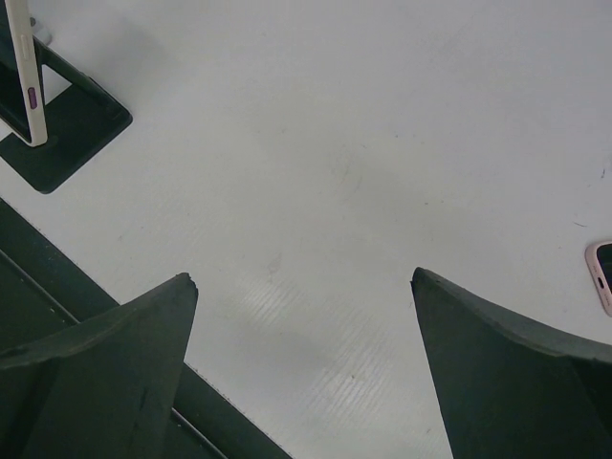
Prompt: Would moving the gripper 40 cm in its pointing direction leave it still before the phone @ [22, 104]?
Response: nope

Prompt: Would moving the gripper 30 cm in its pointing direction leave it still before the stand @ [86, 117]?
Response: nope

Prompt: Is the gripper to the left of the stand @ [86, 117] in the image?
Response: nope

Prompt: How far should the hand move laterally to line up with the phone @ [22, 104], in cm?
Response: left: 20.7

